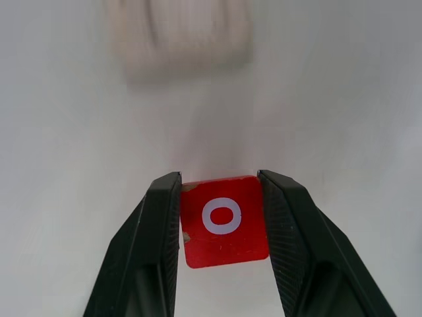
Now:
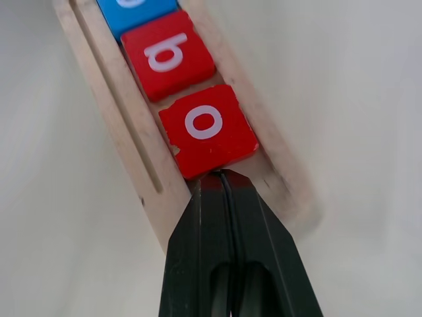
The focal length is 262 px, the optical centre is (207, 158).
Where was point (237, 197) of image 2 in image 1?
on the gripper
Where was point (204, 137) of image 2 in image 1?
moved
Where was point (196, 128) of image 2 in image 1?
moved
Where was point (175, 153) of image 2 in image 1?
moved
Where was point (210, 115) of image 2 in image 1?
moved
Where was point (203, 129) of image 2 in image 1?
moved
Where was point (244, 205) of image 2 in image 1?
on the gripper
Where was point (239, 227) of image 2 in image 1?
on the gripper
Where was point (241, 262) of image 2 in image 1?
on the gripper
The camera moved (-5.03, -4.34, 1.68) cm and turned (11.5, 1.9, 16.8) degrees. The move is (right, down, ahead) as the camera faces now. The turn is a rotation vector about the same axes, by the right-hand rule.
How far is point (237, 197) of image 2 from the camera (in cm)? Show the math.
Same point in image 1: it moves with the camera, so can't triangulate
Depth ≈ 7.2 cm
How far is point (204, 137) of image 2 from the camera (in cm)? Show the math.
Same point in image 1: it moved, so can't triangulate
Depth ≈ 10.1 cm
